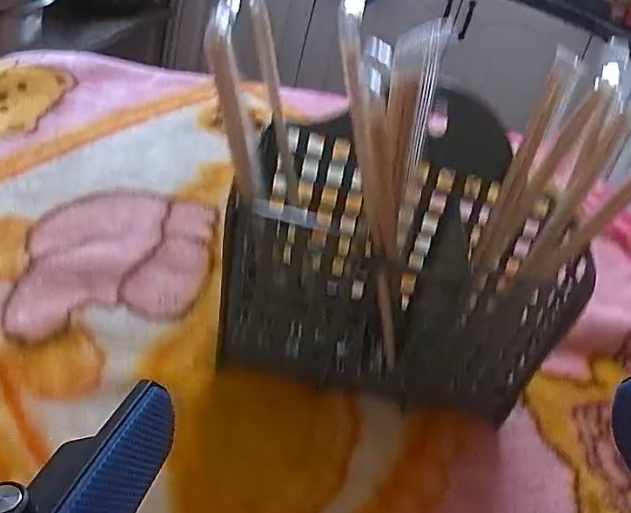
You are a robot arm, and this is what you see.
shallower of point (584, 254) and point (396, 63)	point (396, 63)
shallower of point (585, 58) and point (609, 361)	point (609, 361)
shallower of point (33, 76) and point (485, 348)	point (485, 348)
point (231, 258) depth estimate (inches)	9.9
